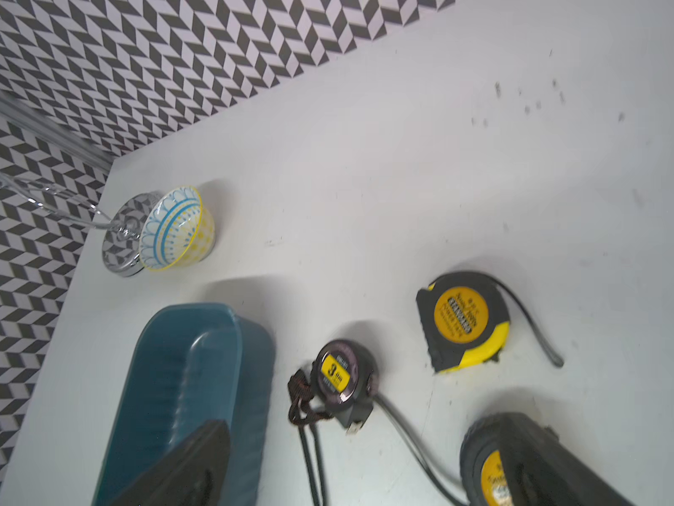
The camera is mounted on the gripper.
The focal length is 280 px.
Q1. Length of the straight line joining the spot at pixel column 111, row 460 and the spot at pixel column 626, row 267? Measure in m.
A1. 0.500 metres

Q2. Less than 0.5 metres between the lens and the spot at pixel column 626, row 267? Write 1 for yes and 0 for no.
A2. 1

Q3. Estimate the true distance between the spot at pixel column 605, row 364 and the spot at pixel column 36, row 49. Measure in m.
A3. 0.789 metres

